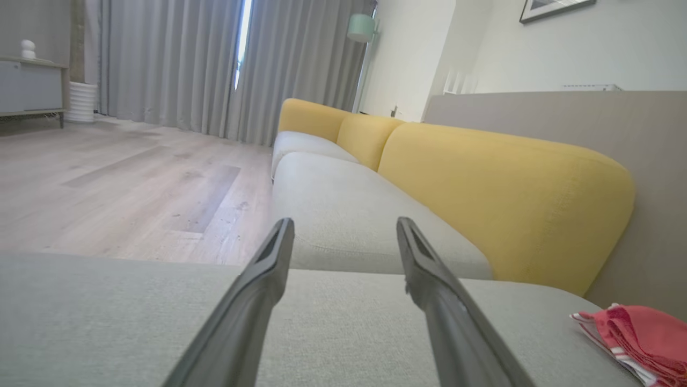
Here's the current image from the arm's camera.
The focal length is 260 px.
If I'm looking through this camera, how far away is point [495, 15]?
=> 65.1 inches or so.
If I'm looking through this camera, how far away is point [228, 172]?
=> 77.4 inches or so.
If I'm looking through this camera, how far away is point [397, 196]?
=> 38.8 inches or so.
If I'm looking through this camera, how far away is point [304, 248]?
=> 21.5 inches or so.
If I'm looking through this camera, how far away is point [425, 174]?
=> 45.2 inches or so.
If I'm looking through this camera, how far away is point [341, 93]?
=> 135.8 inches or so.
